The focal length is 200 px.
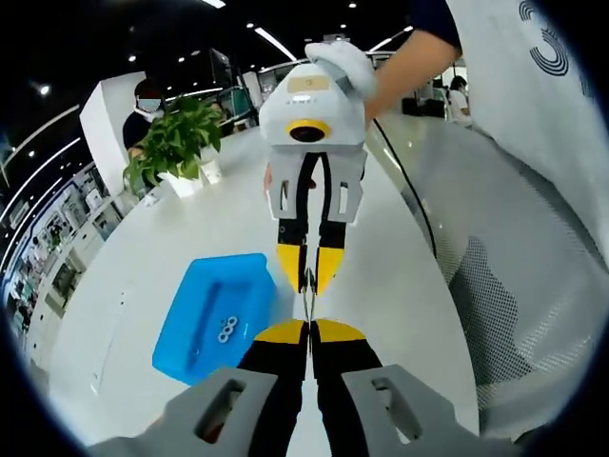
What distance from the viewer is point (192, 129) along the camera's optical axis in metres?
0.472

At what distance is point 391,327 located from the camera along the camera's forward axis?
0.181 metres

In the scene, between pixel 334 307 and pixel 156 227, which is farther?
pixel 156 227

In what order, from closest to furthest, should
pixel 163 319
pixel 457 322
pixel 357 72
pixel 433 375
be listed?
1. pixel 357 72
2. pixel 433 375
3. pixel 457 322
4. pixel 163 319

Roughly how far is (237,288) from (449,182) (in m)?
0.365

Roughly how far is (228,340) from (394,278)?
216 mm

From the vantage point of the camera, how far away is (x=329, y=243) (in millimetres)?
162

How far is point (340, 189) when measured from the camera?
159 millimetres

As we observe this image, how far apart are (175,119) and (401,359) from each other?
0.757 m

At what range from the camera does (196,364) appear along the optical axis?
0.179 meters

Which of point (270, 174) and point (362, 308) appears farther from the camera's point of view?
point (362, 308)

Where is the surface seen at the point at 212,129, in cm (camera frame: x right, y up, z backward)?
(-29.7, 31.1, -52.1)

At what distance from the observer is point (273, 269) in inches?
11.18

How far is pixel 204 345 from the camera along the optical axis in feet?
0.656

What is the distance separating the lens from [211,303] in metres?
0.252

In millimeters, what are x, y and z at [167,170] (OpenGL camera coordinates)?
(-407, 171, -464)

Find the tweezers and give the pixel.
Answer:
[306, 303]

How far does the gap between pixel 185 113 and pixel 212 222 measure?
15.51 inches
